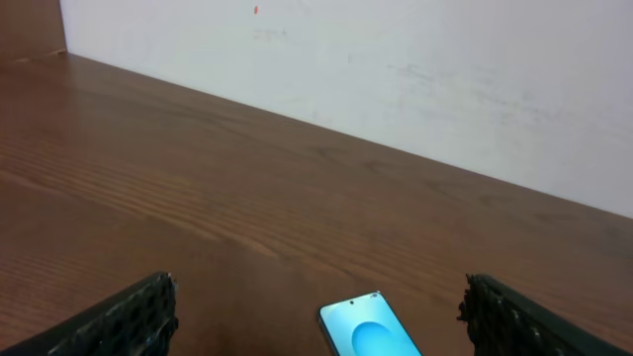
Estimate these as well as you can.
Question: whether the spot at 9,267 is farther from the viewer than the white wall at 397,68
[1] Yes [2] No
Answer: 2

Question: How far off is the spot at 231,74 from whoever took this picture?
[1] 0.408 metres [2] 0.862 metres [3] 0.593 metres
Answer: 3

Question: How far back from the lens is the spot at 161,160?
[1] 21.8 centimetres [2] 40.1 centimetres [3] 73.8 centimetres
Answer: 2

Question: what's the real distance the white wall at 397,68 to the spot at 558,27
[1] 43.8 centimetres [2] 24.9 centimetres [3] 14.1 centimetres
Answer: 2

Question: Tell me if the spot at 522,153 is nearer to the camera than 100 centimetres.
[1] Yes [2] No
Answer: 1

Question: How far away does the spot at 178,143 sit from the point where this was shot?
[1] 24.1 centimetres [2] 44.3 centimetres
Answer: 2

